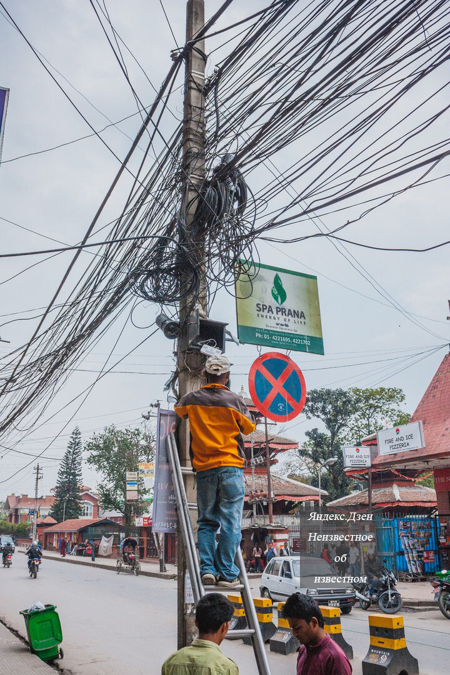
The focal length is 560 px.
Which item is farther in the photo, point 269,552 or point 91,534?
point 91,534

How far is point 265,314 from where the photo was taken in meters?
6.54

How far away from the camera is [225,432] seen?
4.23 meters

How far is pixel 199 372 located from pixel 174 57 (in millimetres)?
3654

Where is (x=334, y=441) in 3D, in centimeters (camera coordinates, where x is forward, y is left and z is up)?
(4469, -871, -826)

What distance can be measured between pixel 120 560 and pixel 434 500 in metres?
15.8

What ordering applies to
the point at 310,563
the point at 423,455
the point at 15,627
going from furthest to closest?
the point at 423,455 > the point at 310,563 > the point at 15,627

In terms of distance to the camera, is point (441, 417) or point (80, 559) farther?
point (80, 559)

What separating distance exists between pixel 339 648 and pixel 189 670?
1.08 m

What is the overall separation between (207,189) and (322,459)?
41.3m

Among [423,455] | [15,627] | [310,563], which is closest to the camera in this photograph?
[15,627]

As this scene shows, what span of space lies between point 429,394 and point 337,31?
16.6 metres

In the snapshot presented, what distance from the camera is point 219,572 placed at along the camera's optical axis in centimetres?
393

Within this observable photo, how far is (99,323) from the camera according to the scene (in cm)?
695

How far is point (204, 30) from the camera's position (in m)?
5.92

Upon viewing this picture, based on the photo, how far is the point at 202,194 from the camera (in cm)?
598

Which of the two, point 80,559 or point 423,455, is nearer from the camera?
point 423,455

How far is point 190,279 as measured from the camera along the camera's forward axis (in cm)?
595

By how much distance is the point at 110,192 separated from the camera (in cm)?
577

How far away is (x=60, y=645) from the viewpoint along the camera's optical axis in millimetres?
9938

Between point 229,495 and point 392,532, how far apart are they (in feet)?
57.0

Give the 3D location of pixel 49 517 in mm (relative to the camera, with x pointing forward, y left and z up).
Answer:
(76500, 23833, -24428)

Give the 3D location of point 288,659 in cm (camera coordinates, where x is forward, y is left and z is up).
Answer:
(883, -100, -504)
